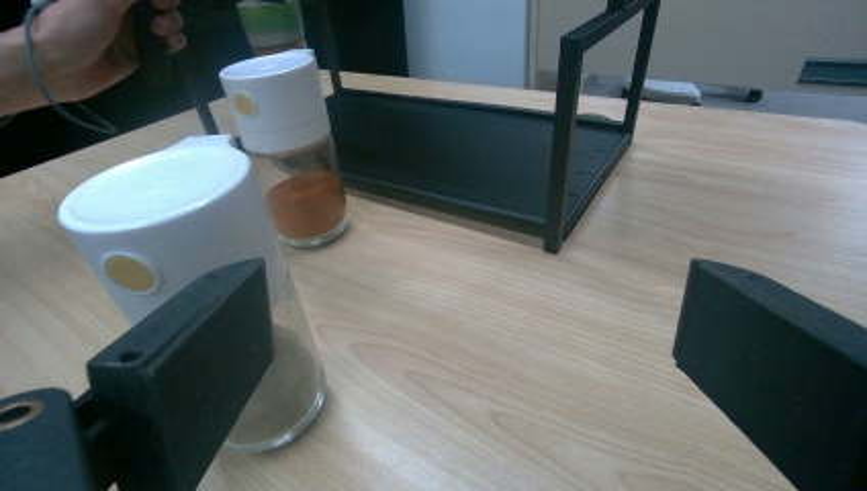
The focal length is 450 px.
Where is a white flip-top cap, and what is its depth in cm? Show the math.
Location: (272, 88)
Endpoints: (231, 113), (321, 94)
Size in pixels = sqrt((321 - 231)**2 + (113 - 94)**2) = 92 px
Physical size ~ 6.1 cm
Distance = focal length * physical size / size in pixels = 450 * 6.1 / 92 = 29.8 cm
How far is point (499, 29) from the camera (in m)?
1.831
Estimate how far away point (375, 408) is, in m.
0.234
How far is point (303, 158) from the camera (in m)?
0.318
